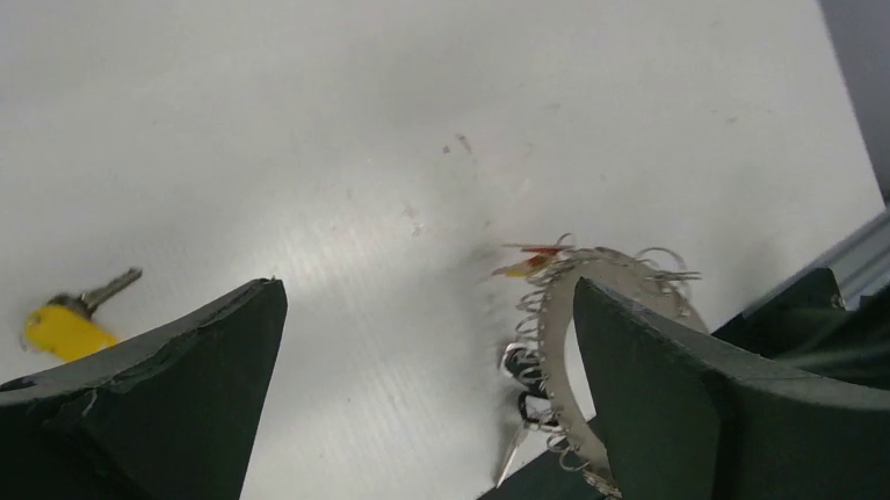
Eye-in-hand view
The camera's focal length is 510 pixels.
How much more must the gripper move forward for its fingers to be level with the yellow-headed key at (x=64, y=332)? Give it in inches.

1.6 inches

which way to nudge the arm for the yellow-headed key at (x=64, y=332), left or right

left

